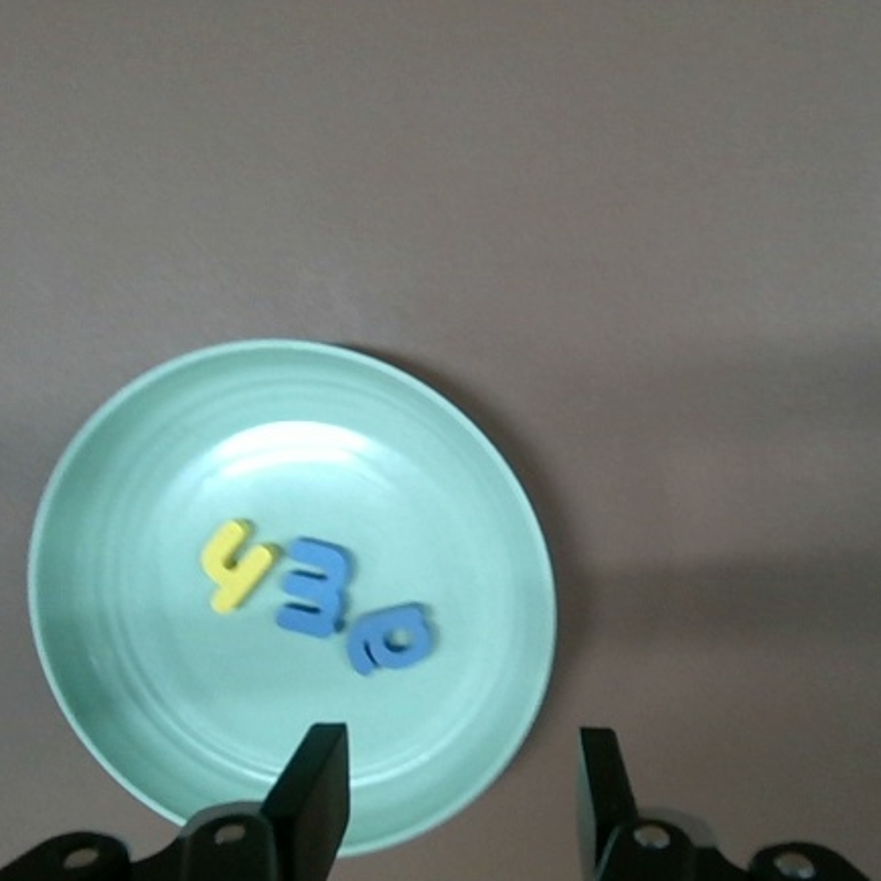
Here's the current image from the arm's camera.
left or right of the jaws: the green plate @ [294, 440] left
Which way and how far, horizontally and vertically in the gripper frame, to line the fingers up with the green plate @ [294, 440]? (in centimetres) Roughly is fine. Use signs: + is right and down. (-7, -7)
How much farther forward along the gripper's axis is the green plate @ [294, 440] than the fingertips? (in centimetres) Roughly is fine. 15
